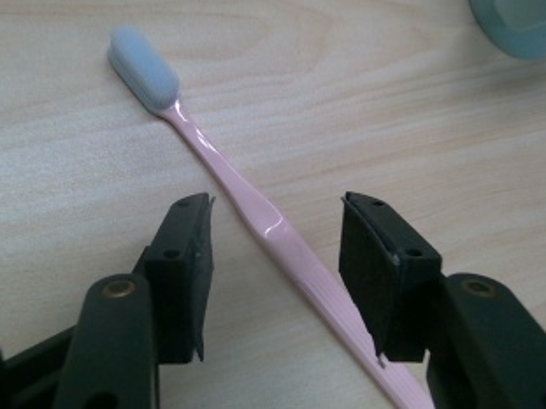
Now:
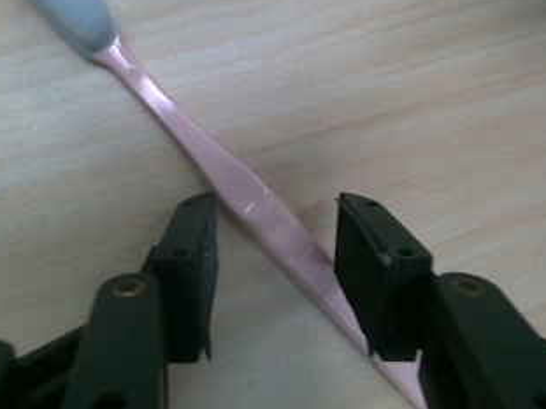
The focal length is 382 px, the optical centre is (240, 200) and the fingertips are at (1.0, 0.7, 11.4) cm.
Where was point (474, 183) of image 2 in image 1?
[448, 213]
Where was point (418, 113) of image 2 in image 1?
[401, 158]
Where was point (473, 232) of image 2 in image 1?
[450, 253]
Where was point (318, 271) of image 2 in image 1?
[322, 285]
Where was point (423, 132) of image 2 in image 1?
[406, 173]
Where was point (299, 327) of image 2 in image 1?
[300, 335]
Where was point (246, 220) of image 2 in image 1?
[265, 241]
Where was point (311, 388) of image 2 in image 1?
[308, 394]
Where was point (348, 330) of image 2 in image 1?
[347, 339]
